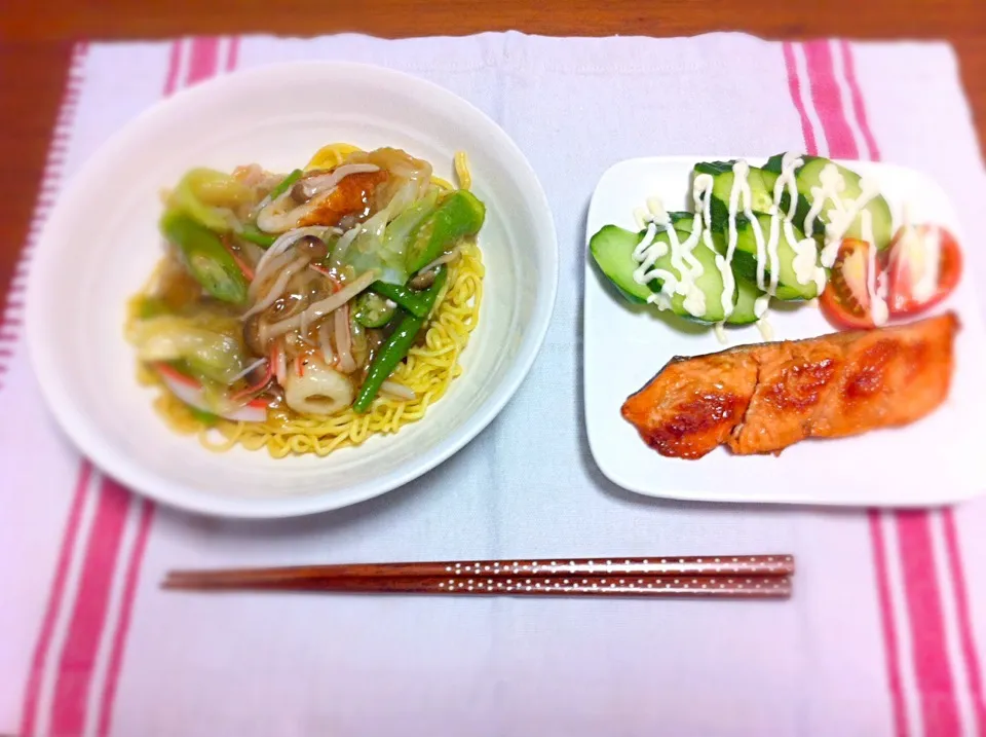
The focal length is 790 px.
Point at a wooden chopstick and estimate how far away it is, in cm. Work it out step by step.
Pixel: (522, 576)
Edges: (167, 581), (789, 576)
Span in pixels = √((789 − 167)² + (581 − 576)²) = 622 px
True span ≈ 22.3 cm
Depth = focal length × true span / span in pixels = 790 × 22.3 / 622 = 28.3 cm
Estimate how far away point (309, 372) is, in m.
0.285
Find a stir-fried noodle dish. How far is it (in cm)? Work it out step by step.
Pixel: (308, 298)
Edges: (142, 372), (484, 218)
Span in pixels = √((484 − 142)² + (372 − 218)²) = 375 px
True span ≈ 13.9 cm
Depth = focal length × true span / span in pixels = 790 × 13.9 / 375 = 29.3 cm
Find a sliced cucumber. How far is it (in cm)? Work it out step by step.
Pixel: (709, 282)
Edges: (590, 241), (752, 306)
Span in pixels = √((752 − 590)² + (306 − 241)²) = 175 px
True span ≈ 6.9 cm
Depth = focal length × true span / span in pixels = 790 × 6.9 / 175 = 31.1 cm
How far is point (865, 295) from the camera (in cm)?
31.7
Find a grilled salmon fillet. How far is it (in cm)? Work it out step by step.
Pixel: (797, 390)
Edges: (628, 420), (951, 362)
Span in pixels = √((951 − 628)² + (420 − 362)²) = 328 px
True span ≈ 12.5 cm
Depth = focal length × true span / span in pixels = 790 × 12.5 / 328 = 30.1 cm
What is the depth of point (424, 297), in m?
0.296
